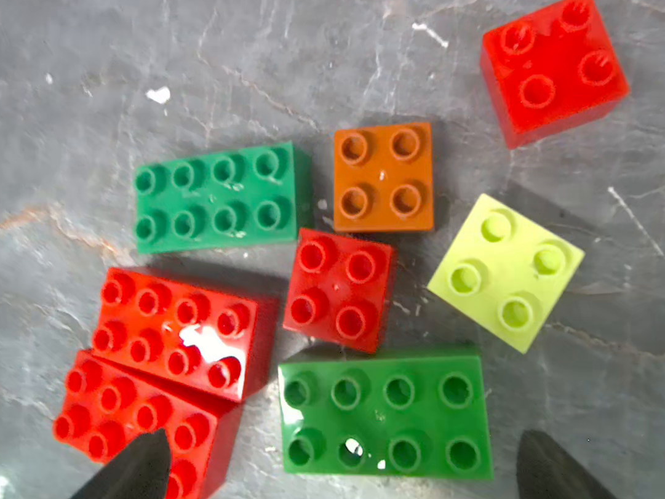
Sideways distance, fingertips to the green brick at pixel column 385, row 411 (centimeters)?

Right 1.1 centimeters.

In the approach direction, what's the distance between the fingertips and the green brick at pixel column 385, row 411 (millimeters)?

Roughly 24 millimeters.

